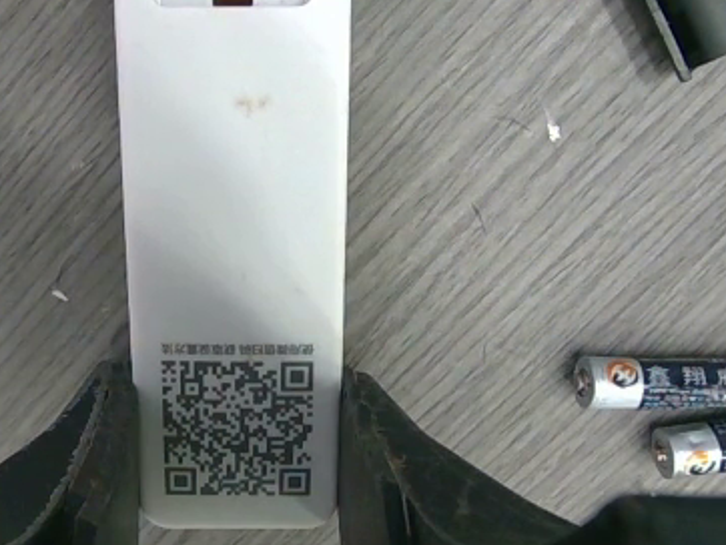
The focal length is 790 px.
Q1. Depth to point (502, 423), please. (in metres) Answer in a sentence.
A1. The distance between the lens and point (502, 423) is 0.159 metres.

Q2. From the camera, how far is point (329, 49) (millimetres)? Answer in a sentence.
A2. Measured from the camera, point (329, 49) is 116 millimetres away.

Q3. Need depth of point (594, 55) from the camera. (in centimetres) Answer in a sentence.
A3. In camera coordinates, point (594, 55) has a depth of 14.4 centimetres.

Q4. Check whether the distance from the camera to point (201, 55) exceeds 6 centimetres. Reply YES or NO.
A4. YES

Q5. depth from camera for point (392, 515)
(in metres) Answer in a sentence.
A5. Seen from the camera, point (392, 515) lies at a depth of 0.083 metres.

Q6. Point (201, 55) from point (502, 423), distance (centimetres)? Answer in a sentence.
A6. Point (201, 55) and point (502, 423) sit about 9.2 centimetres from each other.

